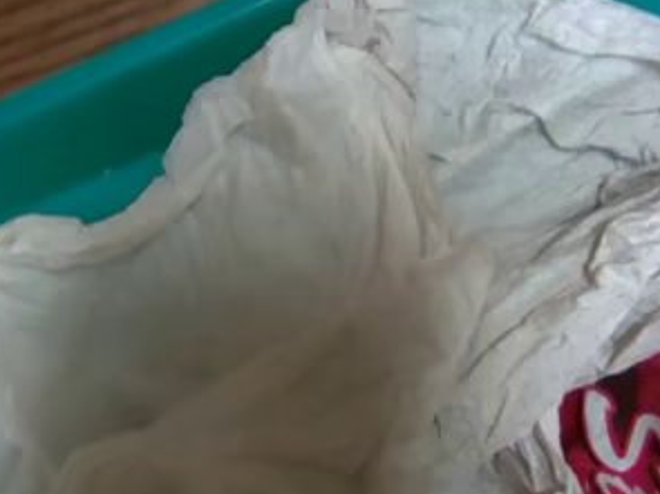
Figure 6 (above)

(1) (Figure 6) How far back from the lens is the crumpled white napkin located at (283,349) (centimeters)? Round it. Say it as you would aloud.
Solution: Nine centimetres.
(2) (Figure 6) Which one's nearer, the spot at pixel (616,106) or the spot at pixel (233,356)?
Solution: The spot at pixel (233,356).
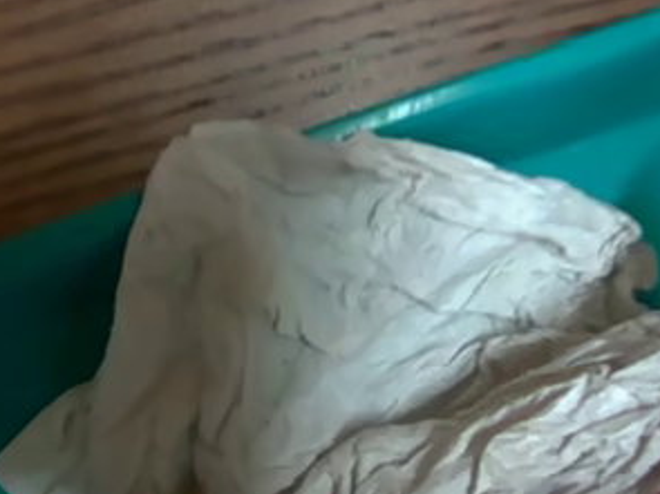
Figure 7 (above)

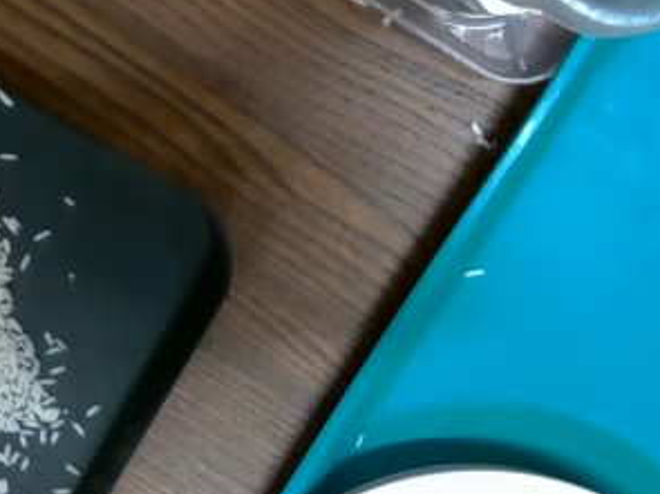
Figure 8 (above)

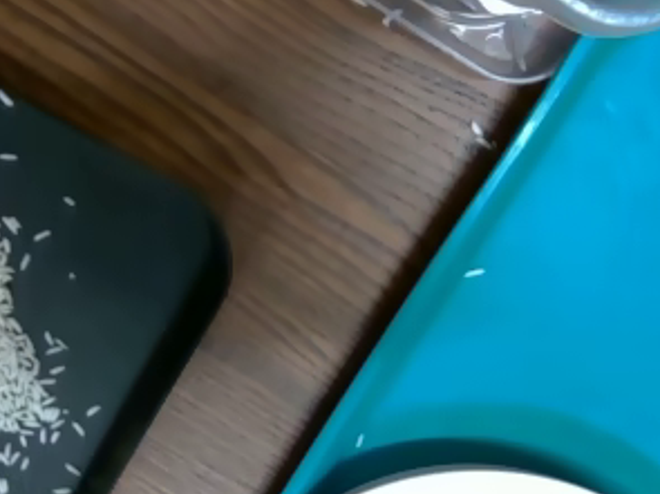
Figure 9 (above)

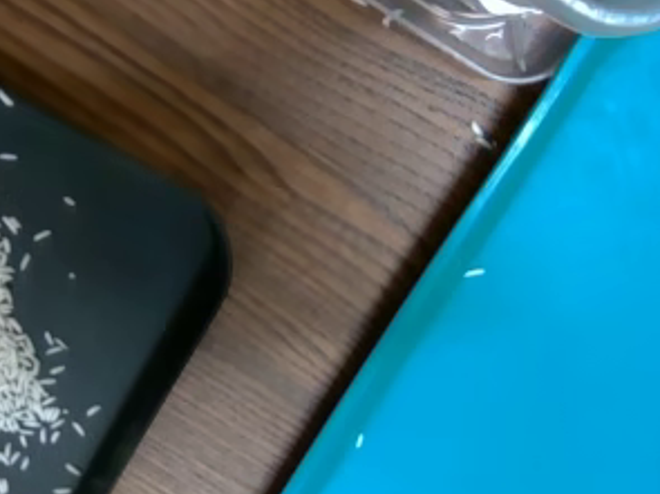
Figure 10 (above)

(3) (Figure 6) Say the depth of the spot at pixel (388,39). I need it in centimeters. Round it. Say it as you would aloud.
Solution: Ten centimetres.
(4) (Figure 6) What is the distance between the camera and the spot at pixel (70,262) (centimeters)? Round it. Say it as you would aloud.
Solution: Nine centimetres.
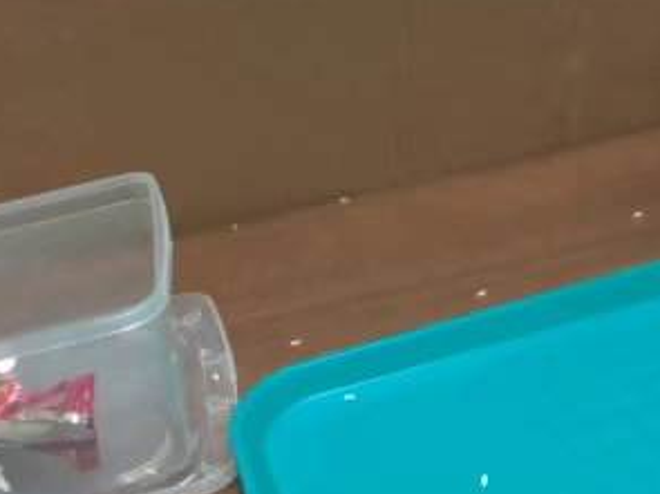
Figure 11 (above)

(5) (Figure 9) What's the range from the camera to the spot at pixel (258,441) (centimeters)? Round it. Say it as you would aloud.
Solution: Twenty-seven centimetres.
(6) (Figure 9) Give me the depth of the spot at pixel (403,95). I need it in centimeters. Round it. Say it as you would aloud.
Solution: Twenty-five centimetres.
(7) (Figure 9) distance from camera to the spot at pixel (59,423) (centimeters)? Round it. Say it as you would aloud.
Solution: Twenty-six centimetres.
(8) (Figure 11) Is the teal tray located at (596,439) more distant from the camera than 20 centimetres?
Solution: Yes.
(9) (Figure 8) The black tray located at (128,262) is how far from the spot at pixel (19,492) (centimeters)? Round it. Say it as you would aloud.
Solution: Eleven centimetres.
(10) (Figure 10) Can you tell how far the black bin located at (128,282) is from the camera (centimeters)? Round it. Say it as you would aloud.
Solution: Twenty-five centimetres.
